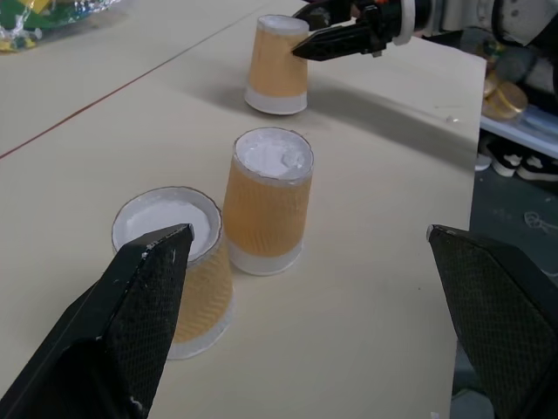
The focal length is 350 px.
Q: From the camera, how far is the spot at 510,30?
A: 32.4 cm
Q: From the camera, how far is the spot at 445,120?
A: 43.2 cm
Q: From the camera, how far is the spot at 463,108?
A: 46.0 cm
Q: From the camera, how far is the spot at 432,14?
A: 33.8 cm
